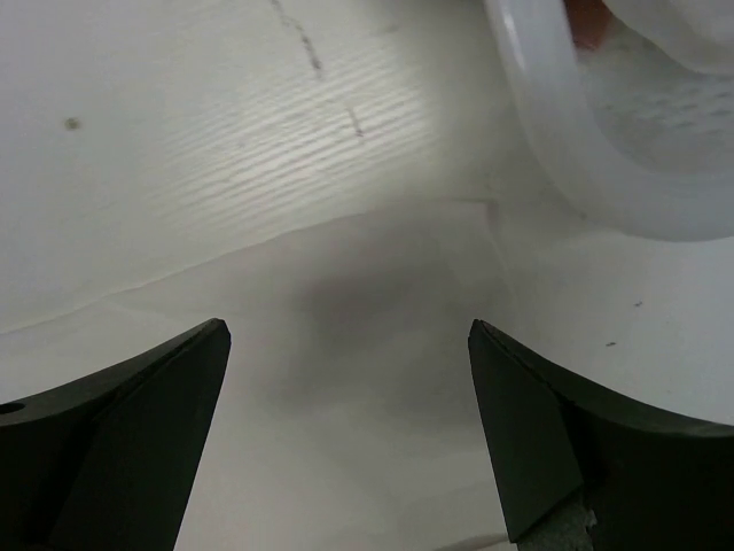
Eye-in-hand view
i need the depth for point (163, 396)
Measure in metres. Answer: 0.103 metres
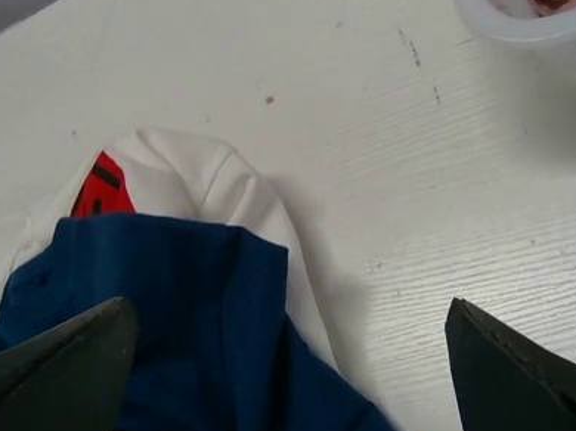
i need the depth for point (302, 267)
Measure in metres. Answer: 0.350 metres
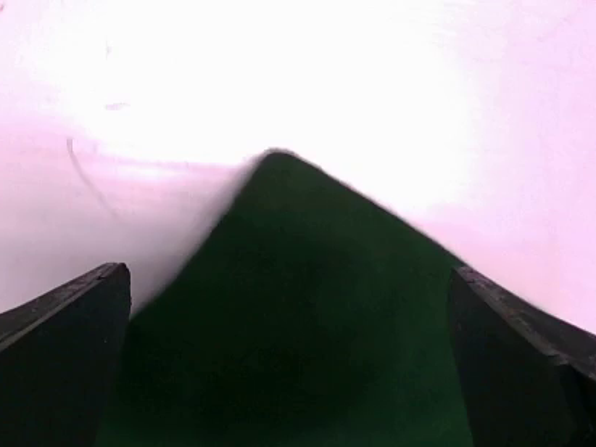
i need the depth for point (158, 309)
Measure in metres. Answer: 0.241 metres
